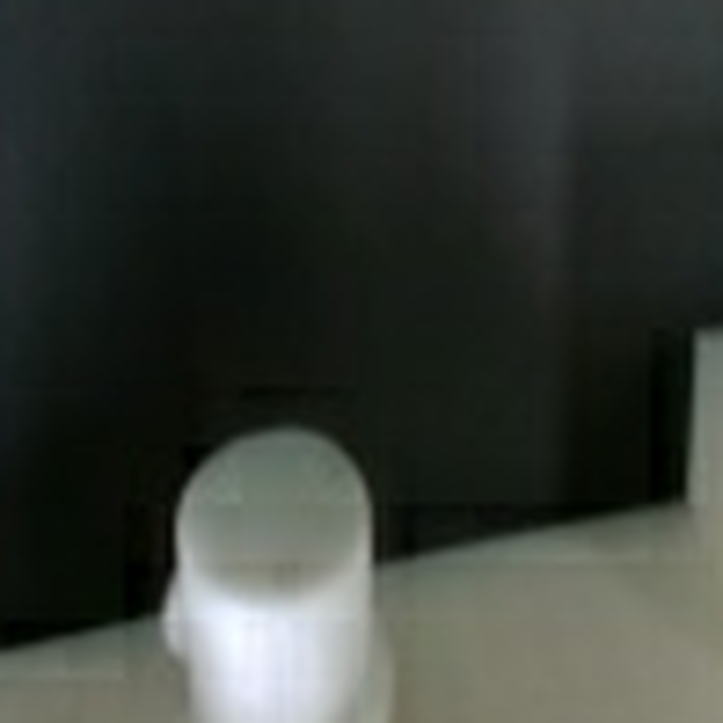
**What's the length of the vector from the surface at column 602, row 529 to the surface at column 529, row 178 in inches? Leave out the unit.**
1.3

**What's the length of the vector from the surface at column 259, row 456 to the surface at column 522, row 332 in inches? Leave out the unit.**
1.8

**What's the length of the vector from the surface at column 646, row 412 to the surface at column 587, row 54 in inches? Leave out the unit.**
1.2

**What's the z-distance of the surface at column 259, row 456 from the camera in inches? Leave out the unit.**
4.9

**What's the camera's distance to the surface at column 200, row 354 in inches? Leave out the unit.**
5.7

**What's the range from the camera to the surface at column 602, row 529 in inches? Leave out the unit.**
6.4

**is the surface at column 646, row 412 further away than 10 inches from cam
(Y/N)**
N

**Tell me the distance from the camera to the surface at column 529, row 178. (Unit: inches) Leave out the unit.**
5.8

